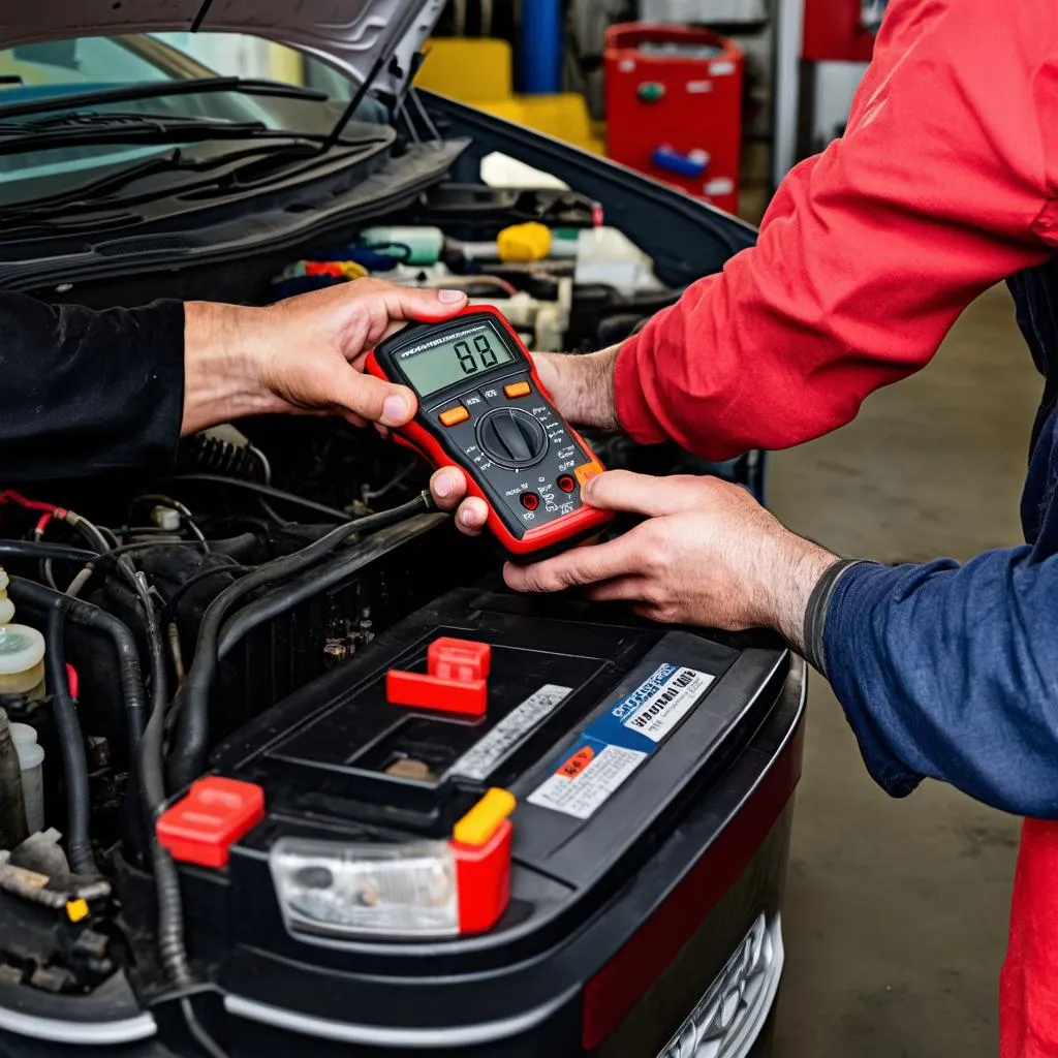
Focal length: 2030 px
Relative to the camera, point (672, 596) sits at a depth of 1.52 m.
Checking point (90, 17) against the digital multimeter near (494, 429), the farther from the camera turns out to be point (90, 17).
The distance from the camera to the engine bay cable near (213, 623) comes out to 1.42 m.
Point (143, 359) lies at roughly 1.61 m from the camera.
The z-distance from the camera to point (955, 885) is 2.37 m.
The vector from the engine bay cable near (213, 623) to the digital multimeter near (494, 429) has a length of 0.30 m.
